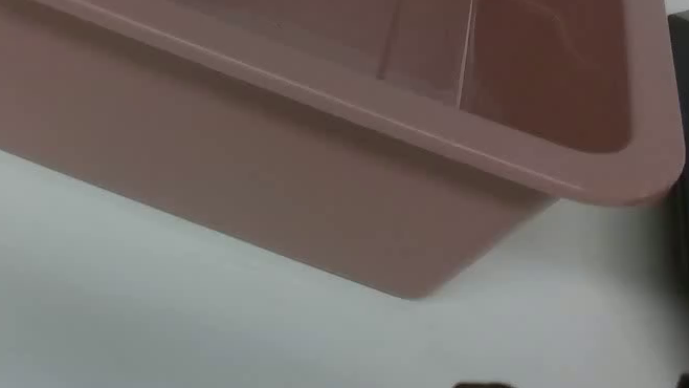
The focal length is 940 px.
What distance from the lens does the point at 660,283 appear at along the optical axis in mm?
351

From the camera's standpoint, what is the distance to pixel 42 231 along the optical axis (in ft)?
0.89

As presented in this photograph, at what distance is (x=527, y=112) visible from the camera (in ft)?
1.02

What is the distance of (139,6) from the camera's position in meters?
0.21

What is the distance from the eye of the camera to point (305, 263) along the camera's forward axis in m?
0.29

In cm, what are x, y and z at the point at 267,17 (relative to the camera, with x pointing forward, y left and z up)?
(38.7, 3.1, 7.2)

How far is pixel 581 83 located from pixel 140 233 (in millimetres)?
136

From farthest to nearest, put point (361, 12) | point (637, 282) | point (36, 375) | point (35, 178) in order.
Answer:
point (361, 12) > point (637, 282) > point (35, 178) > point (36, 375)

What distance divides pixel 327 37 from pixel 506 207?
0.17 meters

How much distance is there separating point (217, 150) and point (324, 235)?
44mm

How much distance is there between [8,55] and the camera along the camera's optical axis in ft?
0.78

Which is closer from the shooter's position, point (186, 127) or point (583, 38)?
point (186, 127)

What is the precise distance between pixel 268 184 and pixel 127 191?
0.171 feet

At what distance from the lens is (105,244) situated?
274mm

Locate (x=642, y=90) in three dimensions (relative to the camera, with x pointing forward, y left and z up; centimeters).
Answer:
(25.1, -7.4, 2.6)

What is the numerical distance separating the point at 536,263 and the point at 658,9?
94 millimetres

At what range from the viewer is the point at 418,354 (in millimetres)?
287

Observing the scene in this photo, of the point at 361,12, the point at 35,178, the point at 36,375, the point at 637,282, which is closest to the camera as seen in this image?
the point at 36,375

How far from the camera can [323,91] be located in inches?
8.30

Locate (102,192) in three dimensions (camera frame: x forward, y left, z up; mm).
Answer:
(288, 75, 1)

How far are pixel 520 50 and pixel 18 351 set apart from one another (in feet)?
0.67

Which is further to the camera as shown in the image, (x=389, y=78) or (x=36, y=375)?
(x=389, y=78)

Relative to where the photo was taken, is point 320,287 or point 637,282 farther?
point 637,282
